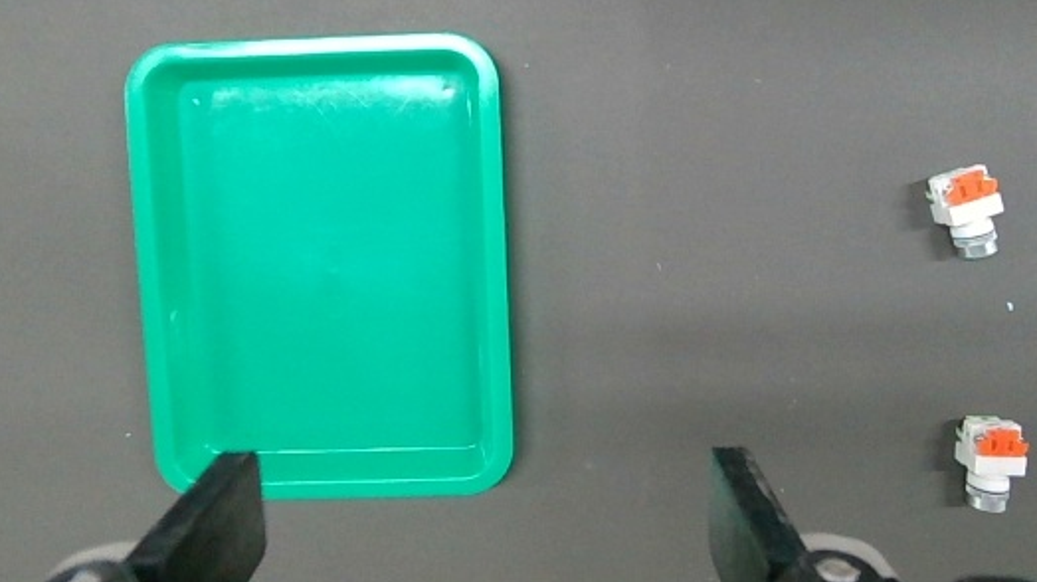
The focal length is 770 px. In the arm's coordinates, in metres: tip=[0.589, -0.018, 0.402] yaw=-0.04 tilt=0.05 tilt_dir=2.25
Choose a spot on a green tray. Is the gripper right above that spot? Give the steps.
Green tray: pixel (317, 181)
Spot straight below the gripper: (540, 264)
Gap right in the picture ~ -0.163 m
Gap up in the picture ~ 0.066 m
Picture right, in the arm's axes = (cos(yaw), sin(yaw)) = (cos(-0.04), sin(-0.04)) = (0.999, -0.040)
Picture up, in the arm's axes = (-sin(yaw), cos(yaw)) = (0.040, 0.999)
Move = gap right * picture right + gap up * picture up = -0.163 * (0.999, -0.040) + 0.066 * (0.040, 0.999) = (-0.160, 0.072) m
Target = tip + move = (0.589, -0.018) + (-0.160, 0.072) = (0.429, 0.054) m
Distance to move = sqrt((-0.160)**2 + 0.072**2) = 0.175 m
Lined up (within 0.02 m)? 0.175 >= 0.02, so no
